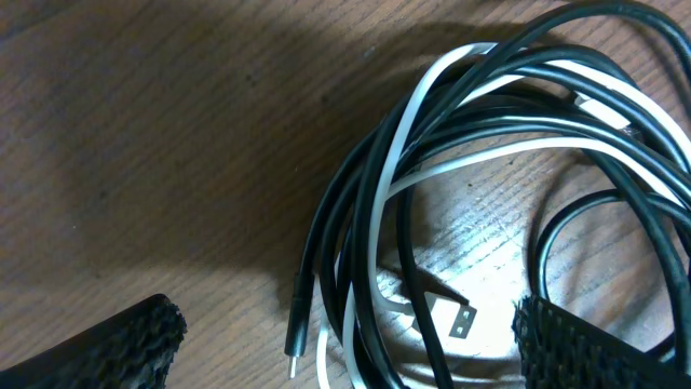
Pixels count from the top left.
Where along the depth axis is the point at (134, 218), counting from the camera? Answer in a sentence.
I'd estimate 116mm.
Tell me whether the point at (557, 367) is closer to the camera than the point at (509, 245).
yes
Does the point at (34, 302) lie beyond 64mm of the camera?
yes
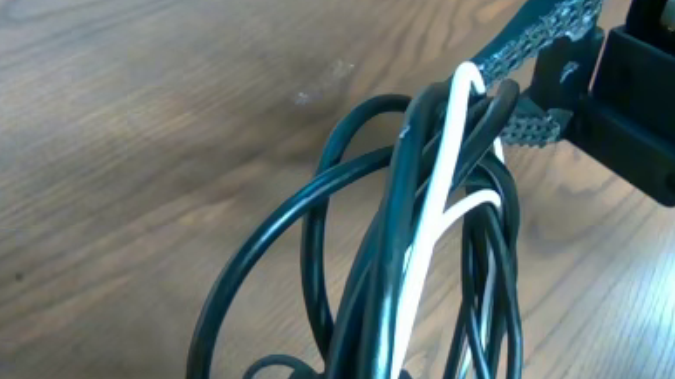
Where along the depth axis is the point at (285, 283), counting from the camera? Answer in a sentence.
I'd estimate 412mm.
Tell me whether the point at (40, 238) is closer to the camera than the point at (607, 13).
yes
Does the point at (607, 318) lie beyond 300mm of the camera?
yes
